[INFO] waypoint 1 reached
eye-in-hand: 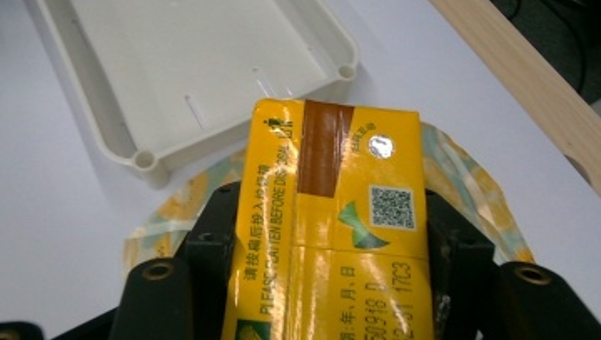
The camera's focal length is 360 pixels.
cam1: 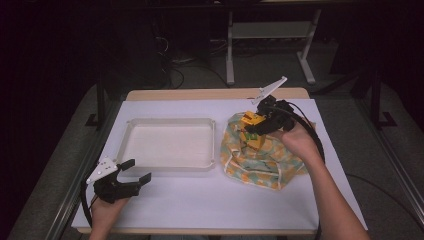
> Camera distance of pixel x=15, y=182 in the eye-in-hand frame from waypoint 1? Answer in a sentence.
Pixel x=15, y=182 in the eye-in-hand frame from waypoint 1 appears at a camera distance of 259mm.
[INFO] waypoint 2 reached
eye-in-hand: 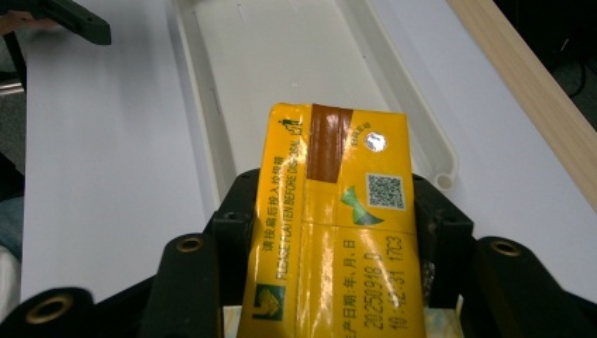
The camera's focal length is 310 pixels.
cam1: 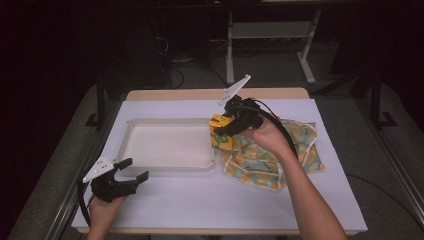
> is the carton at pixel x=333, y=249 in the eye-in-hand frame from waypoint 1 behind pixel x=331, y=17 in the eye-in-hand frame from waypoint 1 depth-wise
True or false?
false
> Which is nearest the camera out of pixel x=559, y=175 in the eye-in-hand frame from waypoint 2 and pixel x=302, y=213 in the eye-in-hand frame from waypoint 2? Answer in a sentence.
For pixel x=559, y=175 in the eye-in-hand frame from waypoint 2 versus pixel x=302, y=213 in the eye-in-hand frame from waypoint 2, closer to the camera is pixel x=302, y=213 in the eye-in-hand frame from waypoint 2.
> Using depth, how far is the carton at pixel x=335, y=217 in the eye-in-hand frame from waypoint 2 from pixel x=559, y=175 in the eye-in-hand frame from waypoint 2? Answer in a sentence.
From the carton at pixel x=335, y=217 in the eye-in-hand frame from waypoint 2 to pixel x=559, y=175 in the eye-in-hand frame from waypoint 2 it is 337mm.
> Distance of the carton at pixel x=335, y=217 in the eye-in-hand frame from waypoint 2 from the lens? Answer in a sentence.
From where the picture was taken, the carton at pixel x=335, y=217 in the eye-in-hand frame from waypoint 2 is about 79mm away.
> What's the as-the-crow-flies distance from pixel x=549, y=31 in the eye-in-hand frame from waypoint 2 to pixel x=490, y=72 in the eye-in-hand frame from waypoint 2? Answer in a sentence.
Measured in 3D, the distance from pixel x=549, y=31 in the eye-in-hand frame from waypoint 2 to pixel x=490, y=72 in the eye-in-hand frame from waypoint 2 is 1103mm.
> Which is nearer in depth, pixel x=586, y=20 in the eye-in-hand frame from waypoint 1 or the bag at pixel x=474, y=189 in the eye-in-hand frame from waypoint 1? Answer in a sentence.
Between pixel x=586, y=20 in the eye-in-hand frame from waypoint 1 and the bag at pixel x=474, y=189 in the eye-in-hand frame from waypoint 1, the one closer to the camera is the bag at pixel x=474, y=189 in the eye-in-hand frame from waypoint 1.
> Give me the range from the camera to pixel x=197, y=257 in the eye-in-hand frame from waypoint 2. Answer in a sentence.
From where the picture was taken, pixel x=197, y=257 in the eye-in-hand frame from waypoint 2 is about 64mm away.
